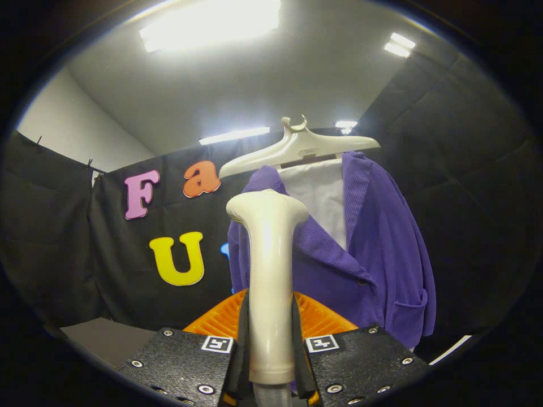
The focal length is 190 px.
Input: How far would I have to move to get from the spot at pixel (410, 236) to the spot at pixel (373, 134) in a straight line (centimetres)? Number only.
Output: 87.1
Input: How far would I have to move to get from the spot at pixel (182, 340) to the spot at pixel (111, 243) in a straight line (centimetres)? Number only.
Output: 111.0
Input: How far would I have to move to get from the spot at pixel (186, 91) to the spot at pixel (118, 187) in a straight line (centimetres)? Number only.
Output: 136.7
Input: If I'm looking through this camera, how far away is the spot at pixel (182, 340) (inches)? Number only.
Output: 2.1
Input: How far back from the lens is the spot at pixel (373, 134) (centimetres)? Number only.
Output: 89.0
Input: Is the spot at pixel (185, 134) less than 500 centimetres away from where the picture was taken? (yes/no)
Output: Yes
